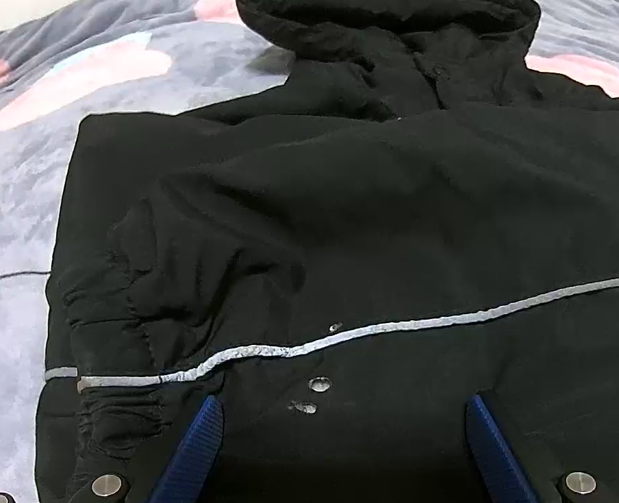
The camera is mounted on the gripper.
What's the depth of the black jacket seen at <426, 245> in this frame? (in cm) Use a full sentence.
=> The black jacket seen at <426, 245> sits 13.5 cm from the camera.
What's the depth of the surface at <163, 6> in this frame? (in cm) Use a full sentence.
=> The surface at <163, 6> sits 58.7 cm from the camera.
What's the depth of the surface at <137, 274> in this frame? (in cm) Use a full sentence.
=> The surface at <137, 274> sits 12.8 cm from the camera.
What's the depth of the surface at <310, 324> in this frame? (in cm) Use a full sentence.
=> The surface at <310, 324> sits 12.4 cm from the camera.
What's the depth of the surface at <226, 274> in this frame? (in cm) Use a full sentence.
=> The surface at <226, 274> sits 12.8 cm from the camera.
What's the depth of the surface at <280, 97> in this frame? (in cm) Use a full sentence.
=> The surface at <280, 97> sits 23.5 cm from the camera.
